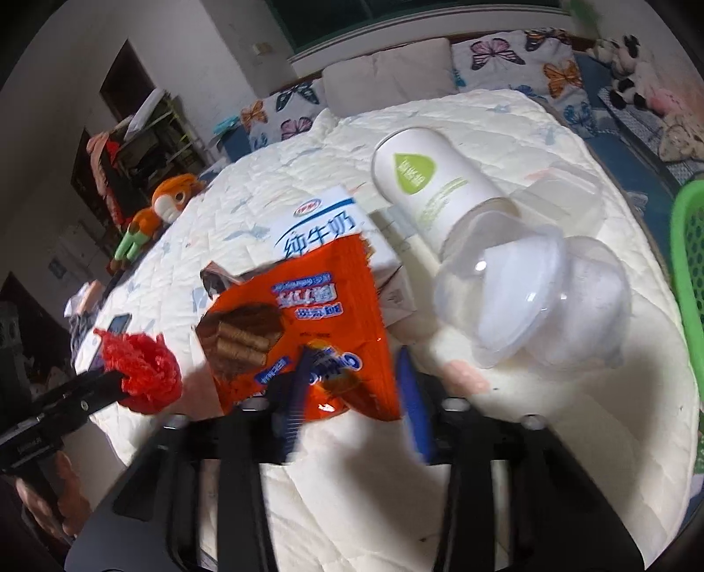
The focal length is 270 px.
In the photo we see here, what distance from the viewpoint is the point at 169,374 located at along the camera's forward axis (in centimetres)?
13.0

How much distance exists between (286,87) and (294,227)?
1.661 meters

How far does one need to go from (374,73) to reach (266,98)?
21.89 inches

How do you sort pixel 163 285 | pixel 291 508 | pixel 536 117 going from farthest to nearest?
1. pixel 163 285
2. pixel 536 117
3. pixel 291 508

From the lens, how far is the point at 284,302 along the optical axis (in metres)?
0.107

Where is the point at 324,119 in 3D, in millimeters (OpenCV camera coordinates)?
(-61, -340, 486)

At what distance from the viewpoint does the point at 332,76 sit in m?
0.950

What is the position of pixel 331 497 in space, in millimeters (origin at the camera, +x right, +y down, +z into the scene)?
(-11, 103, 101)

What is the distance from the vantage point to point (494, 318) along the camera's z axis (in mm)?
90

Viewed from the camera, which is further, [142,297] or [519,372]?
[142,297]

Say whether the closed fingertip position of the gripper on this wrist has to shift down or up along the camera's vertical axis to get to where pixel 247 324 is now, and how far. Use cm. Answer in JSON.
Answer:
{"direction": "up", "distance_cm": 1.9}

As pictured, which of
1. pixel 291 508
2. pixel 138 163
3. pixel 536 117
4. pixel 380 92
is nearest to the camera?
pixel 291 508

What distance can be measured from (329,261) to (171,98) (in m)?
2.272

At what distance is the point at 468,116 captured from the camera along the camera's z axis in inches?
12.19

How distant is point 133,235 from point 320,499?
0.687 meters

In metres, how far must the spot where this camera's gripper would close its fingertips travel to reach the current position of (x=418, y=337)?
0.036

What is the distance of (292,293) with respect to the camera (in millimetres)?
106

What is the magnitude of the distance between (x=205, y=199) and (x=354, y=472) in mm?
631

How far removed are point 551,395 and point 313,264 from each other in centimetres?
12.1

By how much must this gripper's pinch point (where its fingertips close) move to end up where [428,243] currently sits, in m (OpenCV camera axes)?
(0.038, -0.058, 0.009)

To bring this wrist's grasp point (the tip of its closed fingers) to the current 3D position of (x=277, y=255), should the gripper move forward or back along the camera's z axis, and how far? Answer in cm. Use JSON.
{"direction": "forward", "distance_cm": 3.4}

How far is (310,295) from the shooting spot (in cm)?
10.4

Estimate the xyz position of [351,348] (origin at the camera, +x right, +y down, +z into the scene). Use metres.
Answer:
(-0.001, 0.025, 0.106)

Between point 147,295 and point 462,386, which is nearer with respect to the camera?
point 462,386

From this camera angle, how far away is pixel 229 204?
43.1 centimetres

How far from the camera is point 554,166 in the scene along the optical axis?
0.598 ft

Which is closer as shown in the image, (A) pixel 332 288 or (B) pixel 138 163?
(A) pixel 332 288
